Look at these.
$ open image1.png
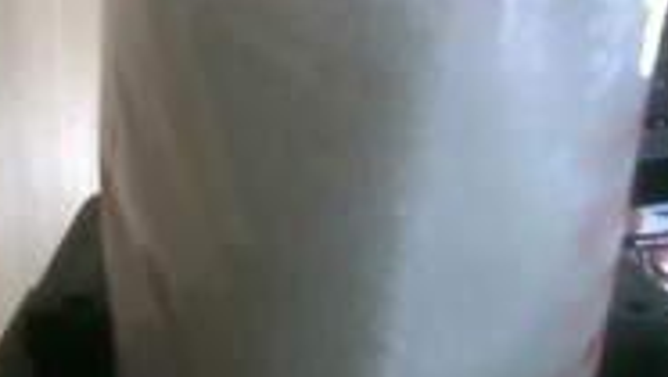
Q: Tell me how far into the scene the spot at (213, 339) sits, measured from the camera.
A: The camera is 6.5 cm from the spot at (213, 339).
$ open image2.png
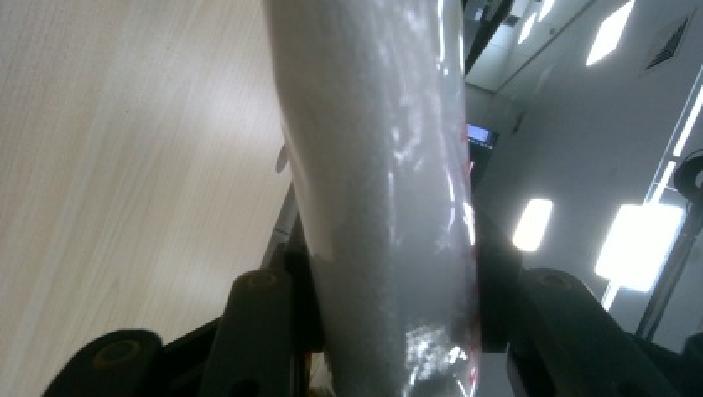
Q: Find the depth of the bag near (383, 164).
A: Approximately 6.1 cm.
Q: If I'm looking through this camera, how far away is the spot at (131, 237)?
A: It's about 25.5 cm away.
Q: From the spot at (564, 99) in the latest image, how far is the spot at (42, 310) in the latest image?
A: Just about 459.5 cm.
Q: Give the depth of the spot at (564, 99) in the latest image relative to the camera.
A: Depth: 390.6 cm.
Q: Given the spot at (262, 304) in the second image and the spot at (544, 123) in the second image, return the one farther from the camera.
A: I'd go with the spot at (544, 123) in the second image.
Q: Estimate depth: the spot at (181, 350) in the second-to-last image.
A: It's about 6.6 cm away.
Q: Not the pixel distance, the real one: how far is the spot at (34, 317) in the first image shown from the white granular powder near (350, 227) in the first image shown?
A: It comes to 3.4 cm.
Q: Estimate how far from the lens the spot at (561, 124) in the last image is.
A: It's roughly 381.4 cm from the lens.
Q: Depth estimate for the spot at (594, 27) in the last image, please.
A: Maybe 392.5 cm.
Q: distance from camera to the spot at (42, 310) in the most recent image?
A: Depth: 20.0 cm.
